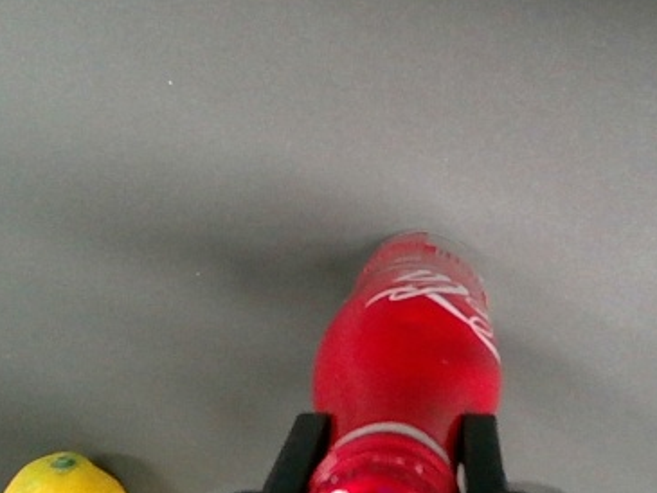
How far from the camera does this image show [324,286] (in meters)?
0.290

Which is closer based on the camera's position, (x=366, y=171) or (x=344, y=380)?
(x=344, y=380)

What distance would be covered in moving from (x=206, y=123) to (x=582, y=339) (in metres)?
0.177

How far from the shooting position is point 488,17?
261 mm

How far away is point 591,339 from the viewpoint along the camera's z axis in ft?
0.906

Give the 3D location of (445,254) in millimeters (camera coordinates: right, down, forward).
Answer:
(41, 3, 241)

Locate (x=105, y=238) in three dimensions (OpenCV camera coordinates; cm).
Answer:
(-9.1, -0.4, 30.2)

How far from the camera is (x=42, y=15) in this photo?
0.951ft

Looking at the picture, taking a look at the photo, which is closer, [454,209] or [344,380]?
[344,380]

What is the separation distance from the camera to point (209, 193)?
0.292 m

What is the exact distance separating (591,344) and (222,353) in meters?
0.154

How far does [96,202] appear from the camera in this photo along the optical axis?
0.300 metres

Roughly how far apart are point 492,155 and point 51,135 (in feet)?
0.587

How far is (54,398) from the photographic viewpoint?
31.7 cm

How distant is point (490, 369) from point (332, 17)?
0.165 metres

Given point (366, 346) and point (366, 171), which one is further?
point (366, 171)

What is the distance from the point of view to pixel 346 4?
0.884 feet

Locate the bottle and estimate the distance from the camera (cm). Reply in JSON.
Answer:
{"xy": [404, 367], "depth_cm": 15.2}
